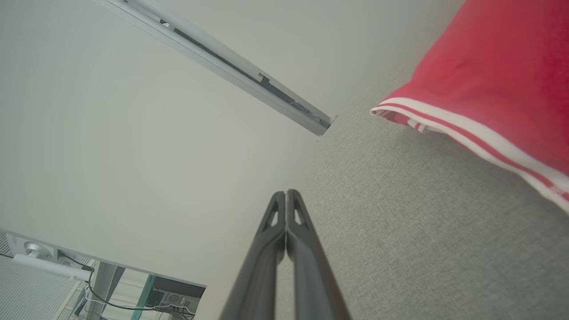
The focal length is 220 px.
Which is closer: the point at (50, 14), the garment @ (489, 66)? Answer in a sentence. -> Between the point at (50, 14) and the garment @ (489, 66), the lens is nearest to the garment @ (489, 66).
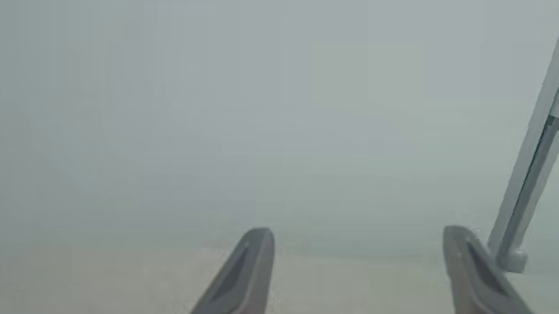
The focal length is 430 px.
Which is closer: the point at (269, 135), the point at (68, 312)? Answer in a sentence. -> Between the point at (269, 135) and the point at (68, 312), the lens is nearest to the point at (68, 312).
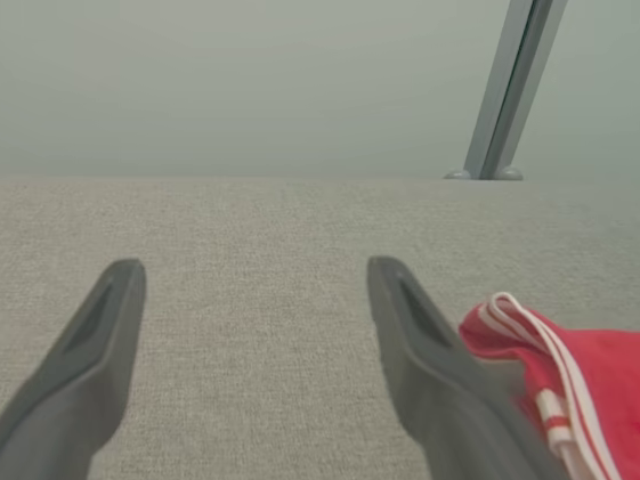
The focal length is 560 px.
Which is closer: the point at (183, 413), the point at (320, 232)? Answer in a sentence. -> Between the point at (183, 413) and the point at (320, 232), the lens is nearest to the point at (183, 413).
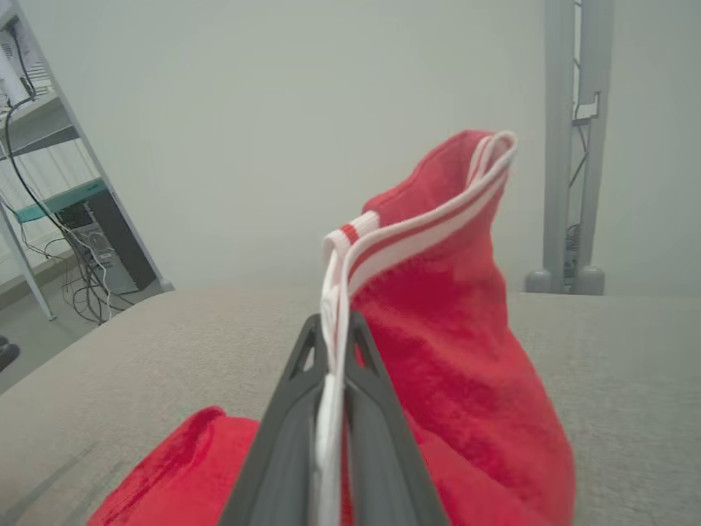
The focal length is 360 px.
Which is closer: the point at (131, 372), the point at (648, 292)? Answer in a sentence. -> Between the point at (131, 372) and the point at (648, 292), the lens is nearest to the point at (131, 372).
